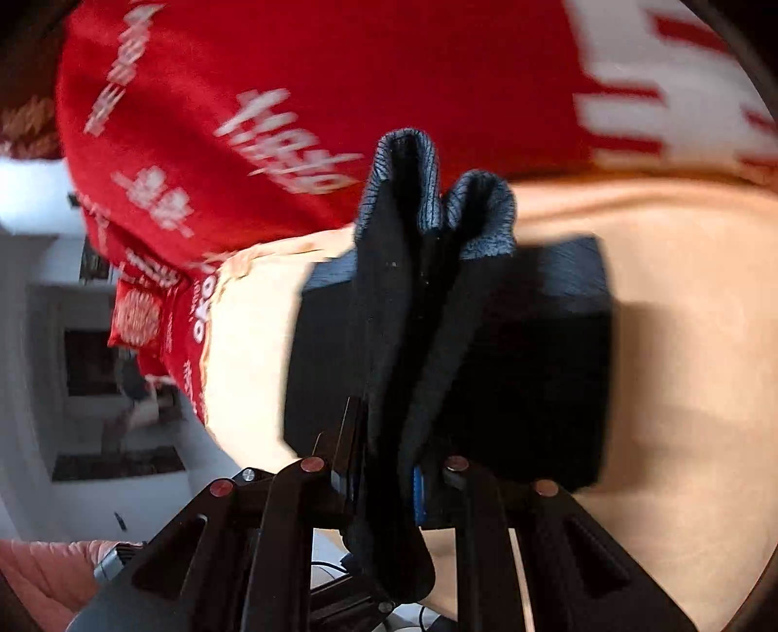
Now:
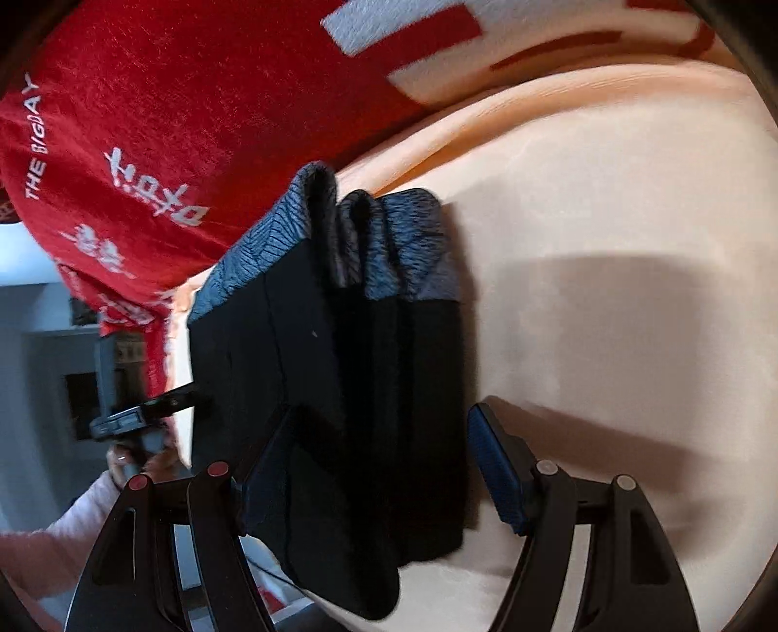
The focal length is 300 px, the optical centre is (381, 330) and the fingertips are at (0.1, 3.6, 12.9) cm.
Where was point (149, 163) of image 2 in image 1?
[321, 119]
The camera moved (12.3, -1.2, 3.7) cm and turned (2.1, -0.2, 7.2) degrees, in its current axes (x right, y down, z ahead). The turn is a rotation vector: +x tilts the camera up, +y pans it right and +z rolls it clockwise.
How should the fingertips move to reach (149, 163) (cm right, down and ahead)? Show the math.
Match in image 1: (321, 119)
Lens distortion: too large to triangulate
Depth ≈ 16.3 cm
Right of the camera ≈ -19.4 cm
Down from the camera ≈ -14.0 cm
Offset = (right, down, depth) − fingertips = (-19.4, -14.0, 16.3) − (0.1, 3.6, 12.9) = (-19.5, -17.6, 3.4) cm
Is that point where the fingertips would close? no
